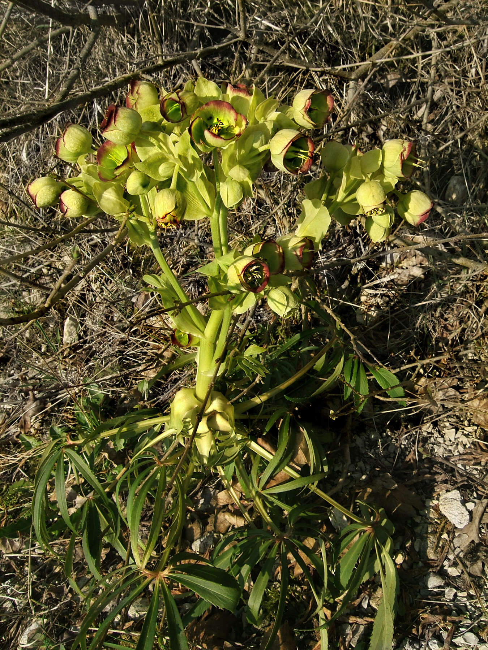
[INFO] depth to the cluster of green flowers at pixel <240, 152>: 31.5 cm
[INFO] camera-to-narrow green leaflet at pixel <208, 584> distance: 33.0 cm
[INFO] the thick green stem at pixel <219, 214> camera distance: 34.0 cm
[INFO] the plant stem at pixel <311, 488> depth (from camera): 39.4 cm
